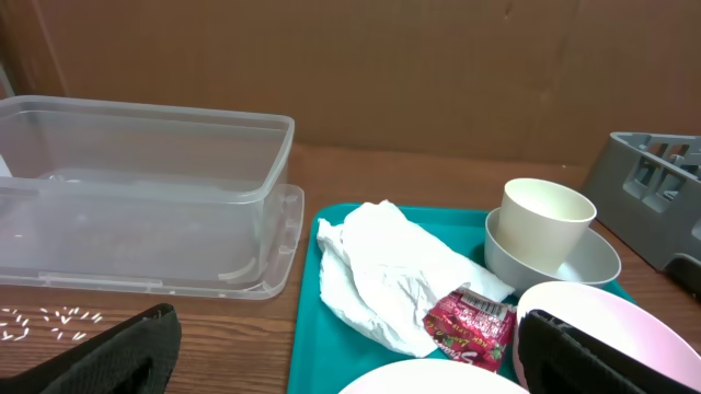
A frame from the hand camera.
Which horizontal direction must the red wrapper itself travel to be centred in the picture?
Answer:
left
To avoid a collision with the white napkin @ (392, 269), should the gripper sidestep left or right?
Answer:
left
